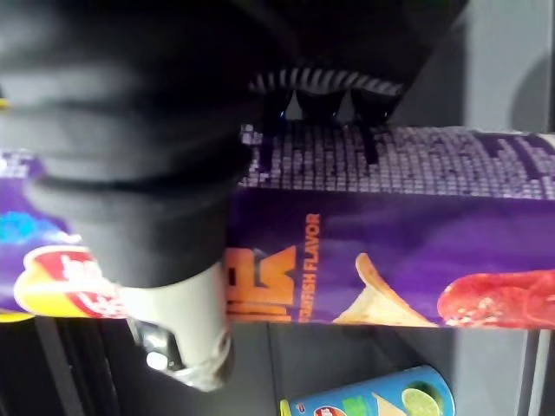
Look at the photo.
Say the depth of the purple can near (390, 234). Report lengths in mm.
Answer: roughly 75 millimetres
How far away from the viewer does the spot at (187, 304) sit, in mm?
Answer: roughly 63 millimetres
Given 35 millimetres, is the spot at (535, 179) nearer the camera than that?
Answer: no
distance from camera to the spot at (76, 237), in mm?
Answer: roughly 77 millimetres
Where along the depth axis is the spot at (473, 198), counting from the camera, in mm?
Answer: roughly 74 millimetres
